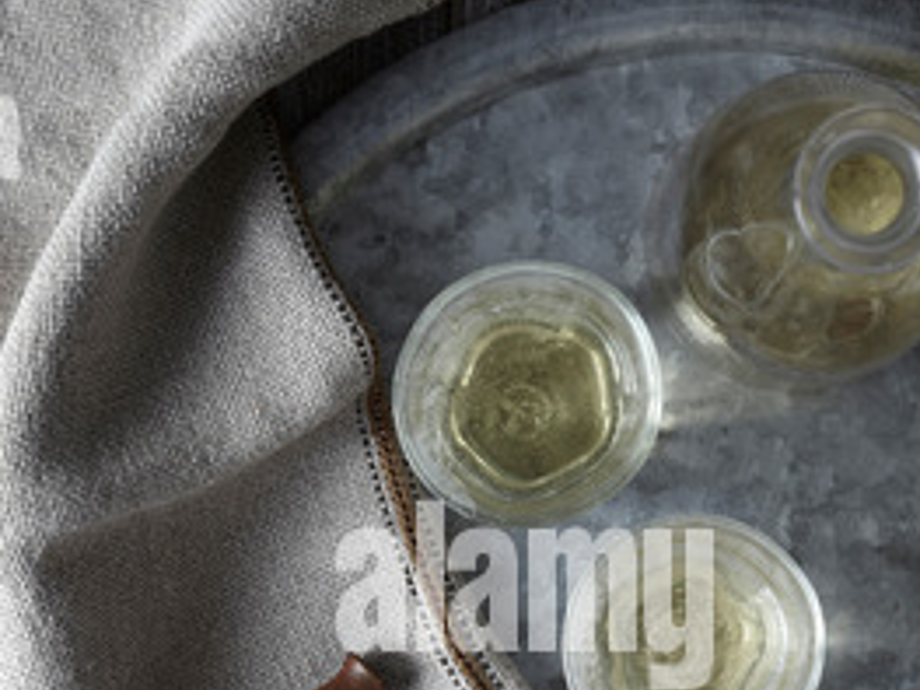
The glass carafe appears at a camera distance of 0.85 m.
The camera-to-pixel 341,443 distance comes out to 0.94 m.
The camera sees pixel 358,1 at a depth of 0.90 m.
